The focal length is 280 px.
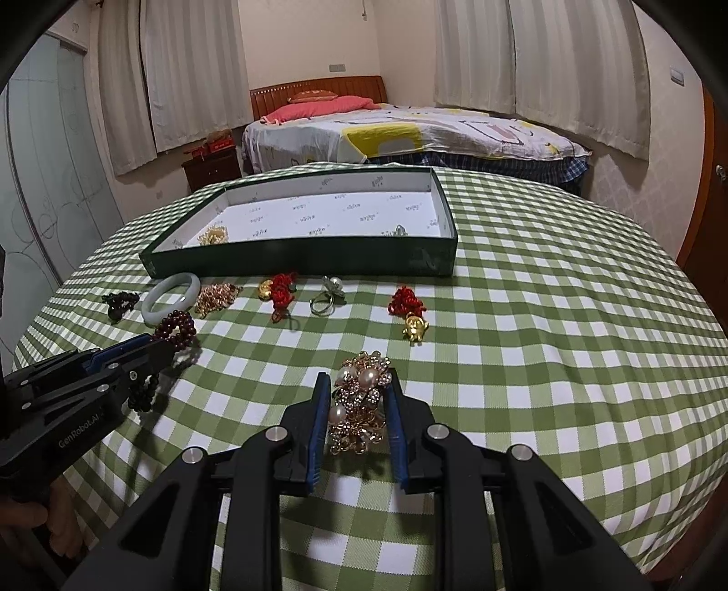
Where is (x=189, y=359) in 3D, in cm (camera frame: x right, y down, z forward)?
(-11.8, 3.4, 17.2)

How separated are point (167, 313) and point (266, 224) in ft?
0.566

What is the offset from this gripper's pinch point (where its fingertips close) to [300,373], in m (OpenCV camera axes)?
(-0.032, 0.000, 0.028)

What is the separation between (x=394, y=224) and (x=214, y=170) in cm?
217.4

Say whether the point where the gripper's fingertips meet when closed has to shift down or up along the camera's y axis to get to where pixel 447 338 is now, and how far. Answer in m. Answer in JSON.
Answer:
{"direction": "up", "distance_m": 0.020}

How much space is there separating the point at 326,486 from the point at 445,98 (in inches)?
94.19

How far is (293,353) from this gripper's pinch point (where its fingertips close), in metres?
0.057

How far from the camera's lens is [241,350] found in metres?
0.175

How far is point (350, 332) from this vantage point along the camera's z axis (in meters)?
0.177

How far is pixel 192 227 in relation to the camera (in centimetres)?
33.1

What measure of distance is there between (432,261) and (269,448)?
6.83 inches

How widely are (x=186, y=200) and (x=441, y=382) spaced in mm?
648

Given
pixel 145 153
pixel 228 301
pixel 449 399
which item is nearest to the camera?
pixel 449 399

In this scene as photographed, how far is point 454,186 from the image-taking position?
0.376 meters

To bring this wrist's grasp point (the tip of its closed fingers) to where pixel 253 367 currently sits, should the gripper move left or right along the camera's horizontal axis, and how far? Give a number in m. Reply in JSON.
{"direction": "left", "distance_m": 0.064}

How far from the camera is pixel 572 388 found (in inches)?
4.81

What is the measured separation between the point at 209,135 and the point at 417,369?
2496 millimetres

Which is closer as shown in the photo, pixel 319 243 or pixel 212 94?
pixel 319 243

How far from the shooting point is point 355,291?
8.20 inches

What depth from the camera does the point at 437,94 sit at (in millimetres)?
1651

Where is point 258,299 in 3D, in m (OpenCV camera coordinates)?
(-0.076, -0.010, 0.213)

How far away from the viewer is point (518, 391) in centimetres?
13.0

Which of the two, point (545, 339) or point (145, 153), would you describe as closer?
point (545, 339)

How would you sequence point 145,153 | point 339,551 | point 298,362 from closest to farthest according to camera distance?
point 339,551 < point 298,362 < point 145,153

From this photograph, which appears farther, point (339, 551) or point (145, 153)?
point (145, 153)

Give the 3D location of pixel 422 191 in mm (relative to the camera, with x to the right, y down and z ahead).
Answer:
(94, -166, 351)

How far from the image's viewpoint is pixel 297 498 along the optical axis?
103 millimetres
